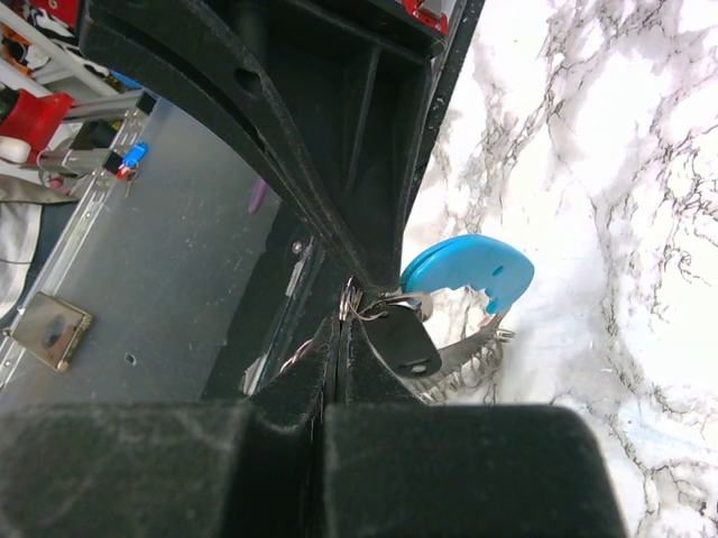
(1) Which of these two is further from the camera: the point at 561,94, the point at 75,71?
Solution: The point at 75,71
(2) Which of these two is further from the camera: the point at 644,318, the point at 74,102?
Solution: The point at 74,102
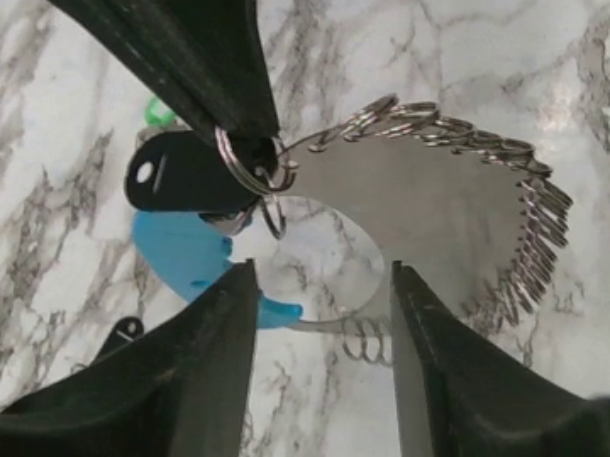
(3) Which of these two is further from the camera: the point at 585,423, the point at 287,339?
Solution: The point at 287,339
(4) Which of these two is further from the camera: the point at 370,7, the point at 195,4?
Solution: The point at 370,7
